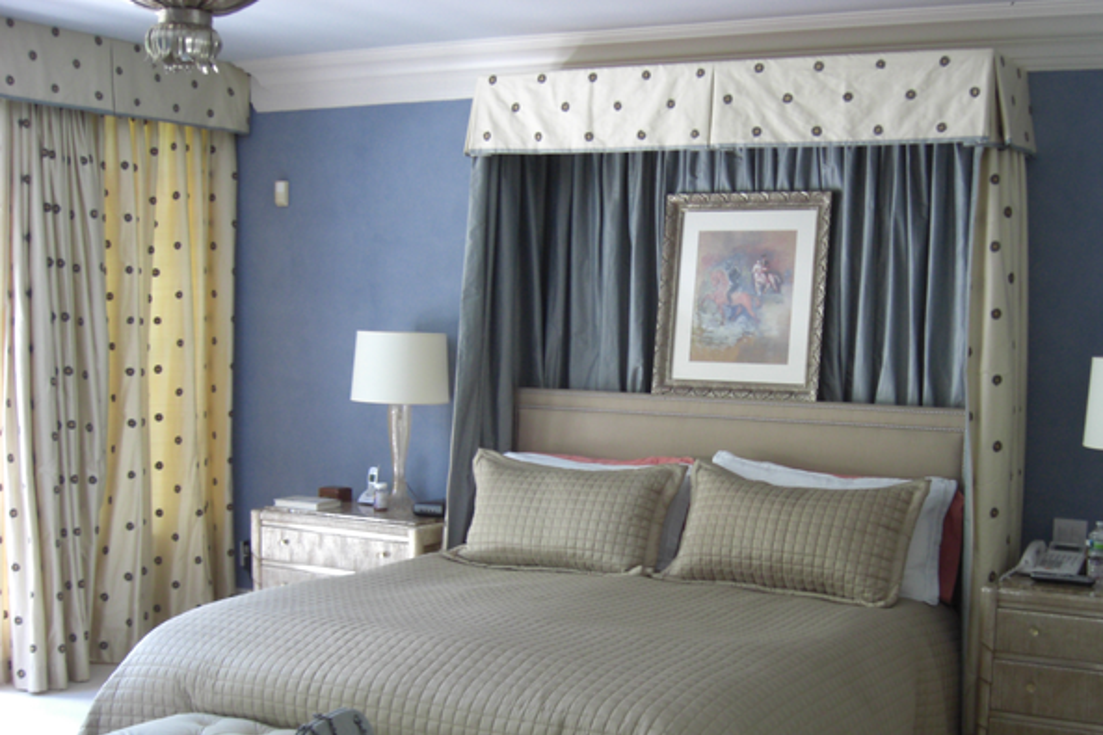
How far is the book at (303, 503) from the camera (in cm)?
640.2
